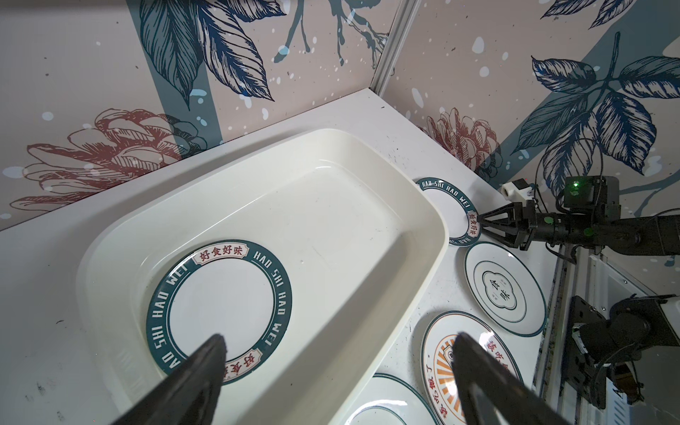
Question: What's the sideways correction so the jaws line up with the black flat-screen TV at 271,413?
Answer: I don't see the black flat-screen TV anywhere in the frame.

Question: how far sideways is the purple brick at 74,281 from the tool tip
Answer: The camera can't see the purple brick from here.

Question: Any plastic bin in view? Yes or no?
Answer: yes

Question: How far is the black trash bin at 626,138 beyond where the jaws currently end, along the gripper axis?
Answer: I'd need a view that shows the black trash bin, and this one doesn't.

